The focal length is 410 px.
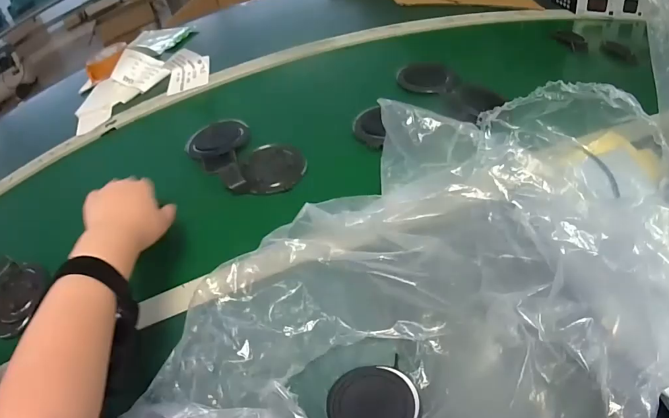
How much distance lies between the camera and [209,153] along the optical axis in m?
0.52

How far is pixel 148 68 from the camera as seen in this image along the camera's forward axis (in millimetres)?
730

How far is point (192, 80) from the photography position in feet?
2.27

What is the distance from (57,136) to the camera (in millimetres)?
683

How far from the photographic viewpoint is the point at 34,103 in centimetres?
80.8

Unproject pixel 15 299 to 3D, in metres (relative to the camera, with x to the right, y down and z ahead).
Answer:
(-0.402, 0.095, 0.387)

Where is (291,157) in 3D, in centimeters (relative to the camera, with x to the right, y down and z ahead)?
(-5.4, -6.6, 51.7)

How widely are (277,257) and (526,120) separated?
23.0 centimetres

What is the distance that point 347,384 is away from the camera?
0.29 metres

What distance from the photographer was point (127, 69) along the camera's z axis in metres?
0.73

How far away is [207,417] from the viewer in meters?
0.23

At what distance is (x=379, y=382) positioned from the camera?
283 mm

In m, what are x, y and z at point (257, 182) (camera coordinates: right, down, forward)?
(-0.093, -0.034, 0.491)
